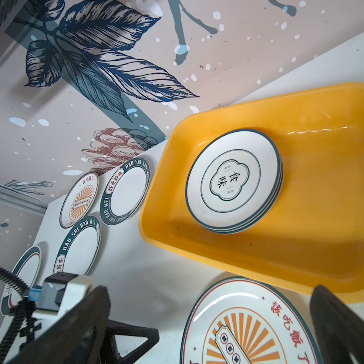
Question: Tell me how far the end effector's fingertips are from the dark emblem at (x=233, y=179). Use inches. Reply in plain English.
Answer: My estimate: 10.5 inches.

